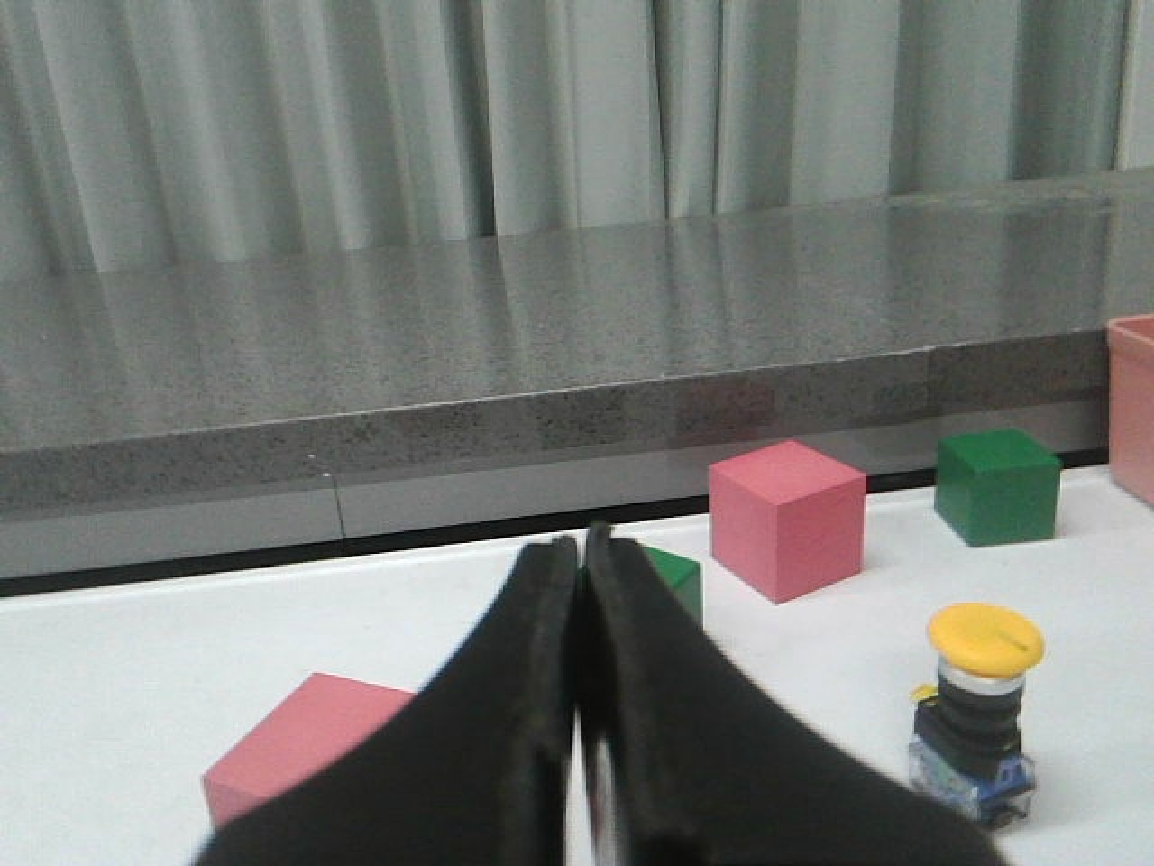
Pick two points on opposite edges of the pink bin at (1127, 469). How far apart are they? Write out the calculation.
True size ≈ 10.6 cm
Opposite edges: (1130, 316), (1130, 491)
Size in the image = 491 - 316 = 175 px
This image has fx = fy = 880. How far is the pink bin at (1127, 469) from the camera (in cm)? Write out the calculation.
Depth = focal length * true size / size in the image = 880 * 10.6 / 175 = 53.3 cm
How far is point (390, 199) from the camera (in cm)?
114.6
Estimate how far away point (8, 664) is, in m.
0.479
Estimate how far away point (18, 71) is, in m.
1.058
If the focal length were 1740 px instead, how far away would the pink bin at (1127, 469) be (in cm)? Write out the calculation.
Depth = focal length * true size / size in the image = 1740 * 10.6 / 175 = 105.4 cm
